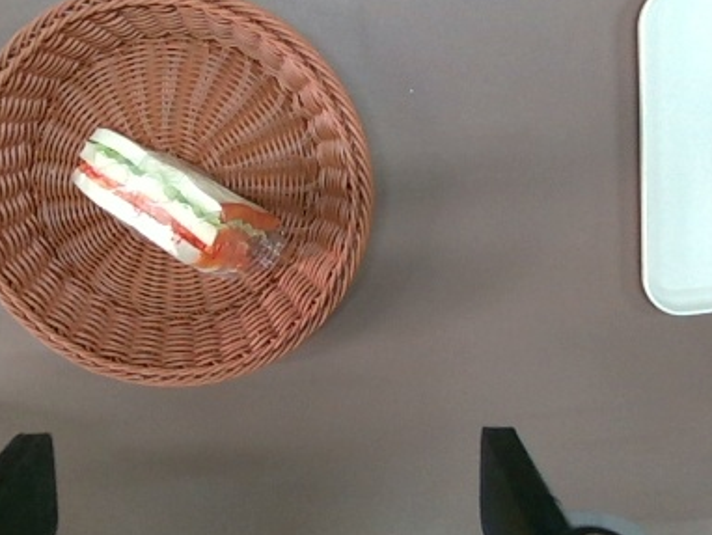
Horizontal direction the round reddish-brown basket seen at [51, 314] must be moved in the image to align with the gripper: right.
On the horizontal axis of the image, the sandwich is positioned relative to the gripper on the left.
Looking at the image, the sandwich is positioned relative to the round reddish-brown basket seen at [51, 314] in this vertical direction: up.
